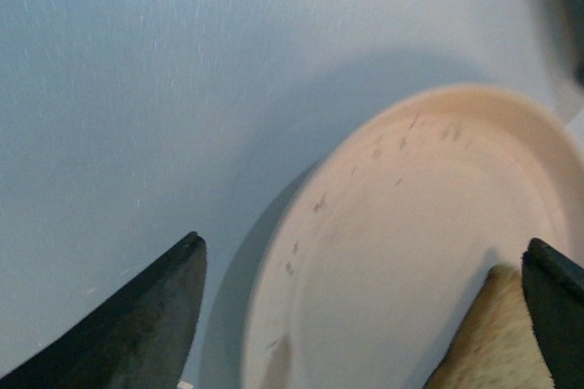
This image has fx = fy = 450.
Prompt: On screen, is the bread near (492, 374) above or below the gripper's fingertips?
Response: below

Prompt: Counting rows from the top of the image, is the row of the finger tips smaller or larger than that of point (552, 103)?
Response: larger

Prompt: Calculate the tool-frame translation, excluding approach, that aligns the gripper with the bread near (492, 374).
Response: 7.2 cm to the right, then 12.6 cm down

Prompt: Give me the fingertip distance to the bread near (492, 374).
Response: 15.4 cm

